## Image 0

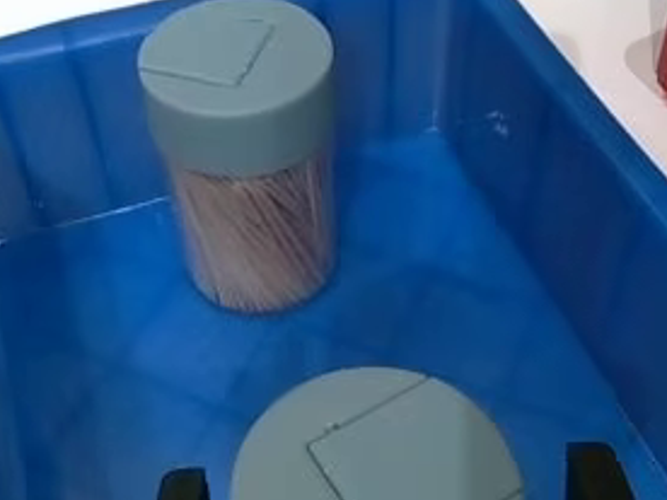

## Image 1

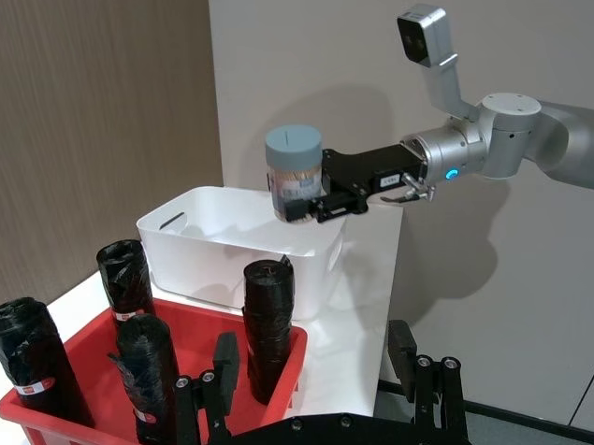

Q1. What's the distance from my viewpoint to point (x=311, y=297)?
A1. 50.4 cm

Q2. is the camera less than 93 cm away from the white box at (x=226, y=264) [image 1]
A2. yep

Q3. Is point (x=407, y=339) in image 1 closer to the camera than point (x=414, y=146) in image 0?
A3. yep

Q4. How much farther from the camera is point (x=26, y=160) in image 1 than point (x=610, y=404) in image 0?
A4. 23.5 cm

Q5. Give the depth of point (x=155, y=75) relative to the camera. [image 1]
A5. 71.1 cm

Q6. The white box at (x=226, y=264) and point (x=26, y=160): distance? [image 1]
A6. 30.6 cm

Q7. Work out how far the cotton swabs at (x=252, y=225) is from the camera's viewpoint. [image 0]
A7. 25.1 cm

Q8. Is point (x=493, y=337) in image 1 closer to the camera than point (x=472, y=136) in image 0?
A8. nope

